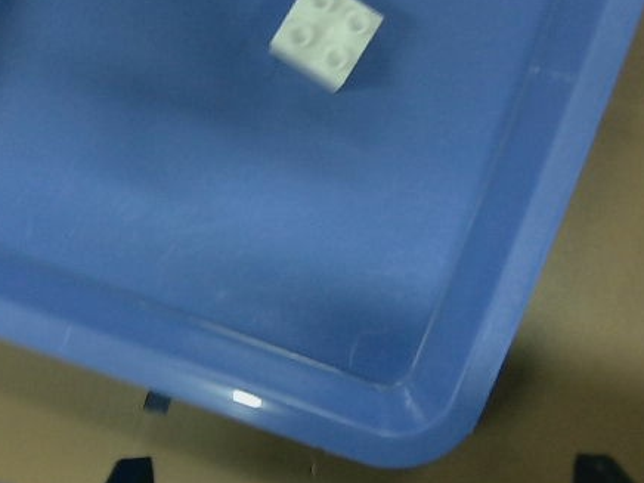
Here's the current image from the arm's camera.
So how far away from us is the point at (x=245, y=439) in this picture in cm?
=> 30.7
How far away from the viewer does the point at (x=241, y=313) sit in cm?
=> 29.6
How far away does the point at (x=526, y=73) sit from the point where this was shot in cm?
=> 29.2
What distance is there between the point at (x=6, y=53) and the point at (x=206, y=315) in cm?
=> 13.5
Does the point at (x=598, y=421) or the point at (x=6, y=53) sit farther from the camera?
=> point at (x=598, y=421)
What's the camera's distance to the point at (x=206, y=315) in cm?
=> 29.4
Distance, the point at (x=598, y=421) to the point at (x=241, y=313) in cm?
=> 17.1
